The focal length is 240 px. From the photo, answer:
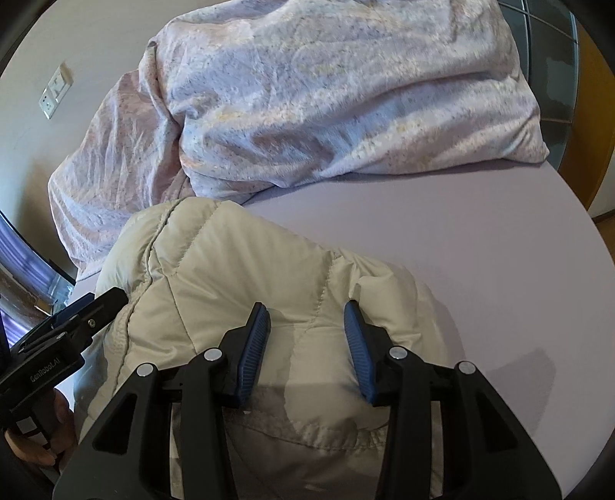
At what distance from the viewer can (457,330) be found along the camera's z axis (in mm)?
167

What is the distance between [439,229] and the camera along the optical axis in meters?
0.230

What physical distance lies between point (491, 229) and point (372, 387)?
244 millimetres

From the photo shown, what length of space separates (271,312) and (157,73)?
1.373 feet

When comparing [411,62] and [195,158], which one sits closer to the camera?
[411,62]

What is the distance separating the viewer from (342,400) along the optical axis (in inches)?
3.40

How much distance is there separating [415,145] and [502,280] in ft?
0.607

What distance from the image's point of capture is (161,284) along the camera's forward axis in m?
0.120

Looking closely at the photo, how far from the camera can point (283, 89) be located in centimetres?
24.0

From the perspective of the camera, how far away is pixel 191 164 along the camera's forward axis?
31.7 cm

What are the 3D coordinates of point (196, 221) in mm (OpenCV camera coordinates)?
(-72, -19, 142)

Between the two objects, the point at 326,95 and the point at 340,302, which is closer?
the point at 340,302

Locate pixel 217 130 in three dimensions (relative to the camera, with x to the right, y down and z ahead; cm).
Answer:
(-12.0, -16.2, 27.6)

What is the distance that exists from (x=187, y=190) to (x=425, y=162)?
0.369 meters

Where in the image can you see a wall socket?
(56, 92)

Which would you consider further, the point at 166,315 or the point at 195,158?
the point at 195,158

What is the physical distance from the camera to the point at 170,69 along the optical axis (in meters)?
0.244

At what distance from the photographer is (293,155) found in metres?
0.305
